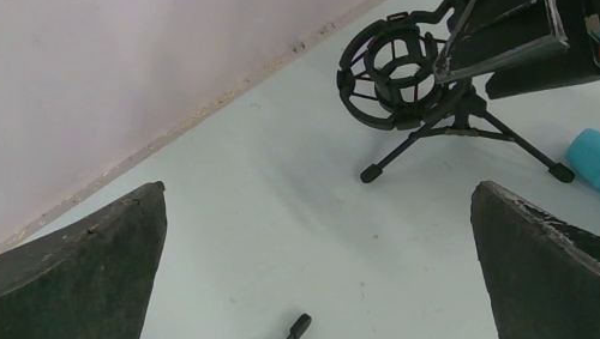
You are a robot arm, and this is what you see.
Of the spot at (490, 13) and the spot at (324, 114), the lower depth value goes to the spot at (490, 13).
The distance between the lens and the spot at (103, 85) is 54.0 centimetres.
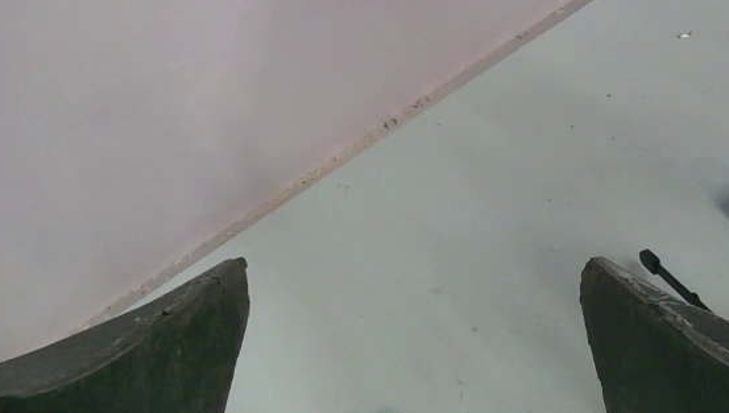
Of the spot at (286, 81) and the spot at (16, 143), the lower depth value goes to the spot at (16, 143).
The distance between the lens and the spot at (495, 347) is 46.6 centimetres.
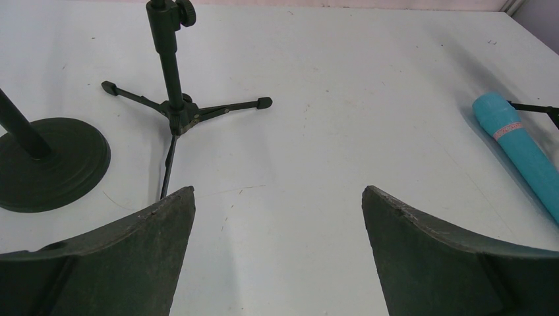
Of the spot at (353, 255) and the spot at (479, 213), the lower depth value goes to the spot at (353, 255).
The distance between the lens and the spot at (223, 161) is 33.0 centimetres.
